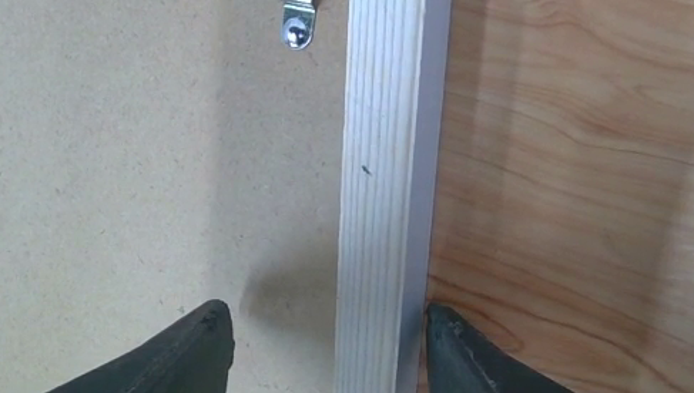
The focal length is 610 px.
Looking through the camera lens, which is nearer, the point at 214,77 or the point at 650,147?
the point at 650,147

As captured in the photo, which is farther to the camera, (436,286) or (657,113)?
(436,286)

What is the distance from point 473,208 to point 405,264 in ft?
0.08

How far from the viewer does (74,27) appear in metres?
0.16

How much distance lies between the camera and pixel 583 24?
4.94 inches

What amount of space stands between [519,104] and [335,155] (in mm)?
42

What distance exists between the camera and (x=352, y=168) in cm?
12.7

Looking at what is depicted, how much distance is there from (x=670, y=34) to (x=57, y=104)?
0.15 m

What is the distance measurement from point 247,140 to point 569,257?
0.08 meters

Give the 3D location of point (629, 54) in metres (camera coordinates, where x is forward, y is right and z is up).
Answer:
(0.123, 0.056, 0.028)

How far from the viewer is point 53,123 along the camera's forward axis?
168 mm

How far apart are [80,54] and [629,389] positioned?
0.16 meters

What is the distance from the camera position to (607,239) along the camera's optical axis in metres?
0.13

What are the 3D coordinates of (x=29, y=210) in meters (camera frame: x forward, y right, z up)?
(0.178, -0.093, -0.004)

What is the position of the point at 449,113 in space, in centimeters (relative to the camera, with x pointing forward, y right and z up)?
(13.9, 2.3, 1.8)

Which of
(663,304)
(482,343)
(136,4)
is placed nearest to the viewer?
(482,343)

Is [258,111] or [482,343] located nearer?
[482,343]

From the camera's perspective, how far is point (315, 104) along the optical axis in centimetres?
14.0

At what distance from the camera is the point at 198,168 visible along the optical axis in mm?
155

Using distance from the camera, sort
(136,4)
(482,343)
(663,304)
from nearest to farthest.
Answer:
(482,343), (663,304), (136,4)

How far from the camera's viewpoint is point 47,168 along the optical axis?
6.78 inches

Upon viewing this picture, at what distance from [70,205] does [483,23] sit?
12.0 centimetres

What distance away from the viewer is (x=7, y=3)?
166 mm
